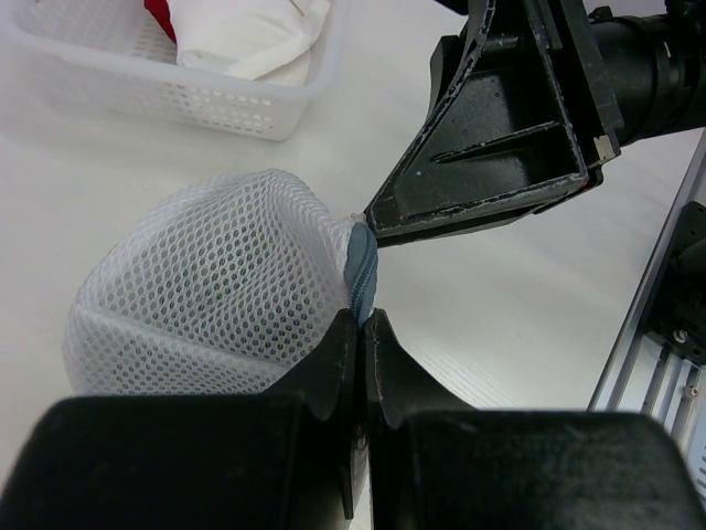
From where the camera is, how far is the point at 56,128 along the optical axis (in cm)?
40.6

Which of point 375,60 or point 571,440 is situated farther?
point 375,60

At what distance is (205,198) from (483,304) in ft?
0.985

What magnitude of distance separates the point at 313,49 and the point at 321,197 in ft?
0.495

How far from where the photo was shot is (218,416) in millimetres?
33

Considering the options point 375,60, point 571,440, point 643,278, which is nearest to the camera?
point 571,440

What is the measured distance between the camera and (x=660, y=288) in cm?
44.3

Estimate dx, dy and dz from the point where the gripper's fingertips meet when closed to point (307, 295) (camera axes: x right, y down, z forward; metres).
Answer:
(-0.020, -0.008, 0.008)

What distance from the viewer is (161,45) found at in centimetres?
46.0

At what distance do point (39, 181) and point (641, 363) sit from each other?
0.588m

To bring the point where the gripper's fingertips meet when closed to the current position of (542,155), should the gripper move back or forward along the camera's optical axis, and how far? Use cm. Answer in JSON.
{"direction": "forward", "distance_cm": 2.3}

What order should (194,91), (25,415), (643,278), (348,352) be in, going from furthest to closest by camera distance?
(643,278) > (194,91) > (25,415) > (348,352)

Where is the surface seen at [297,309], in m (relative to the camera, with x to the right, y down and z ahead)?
(-0.023, 0.016, 0.159)

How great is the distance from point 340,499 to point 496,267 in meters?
0.387

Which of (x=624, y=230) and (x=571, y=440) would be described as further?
(x=624, y=230)

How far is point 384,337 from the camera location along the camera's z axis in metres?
0.114

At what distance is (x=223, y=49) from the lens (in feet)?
1.307

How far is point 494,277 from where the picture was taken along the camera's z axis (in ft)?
1.391

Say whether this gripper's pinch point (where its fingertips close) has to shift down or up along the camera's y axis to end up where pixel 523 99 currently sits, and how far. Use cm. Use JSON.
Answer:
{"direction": "up", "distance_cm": 8.6}

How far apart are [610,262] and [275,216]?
1.369 feet

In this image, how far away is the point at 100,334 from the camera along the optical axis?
0.165m

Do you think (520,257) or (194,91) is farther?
(520,257)

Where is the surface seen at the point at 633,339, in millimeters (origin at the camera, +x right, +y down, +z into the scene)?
(274, 73, 425)

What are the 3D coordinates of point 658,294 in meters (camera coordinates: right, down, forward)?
(0.309, 0.029, 0.439)

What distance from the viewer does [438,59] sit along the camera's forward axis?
0.220 meters

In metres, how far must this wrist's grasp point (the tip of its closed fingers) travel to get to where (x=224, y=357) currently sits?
0.053

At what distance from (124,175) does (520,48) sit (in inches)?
14.32
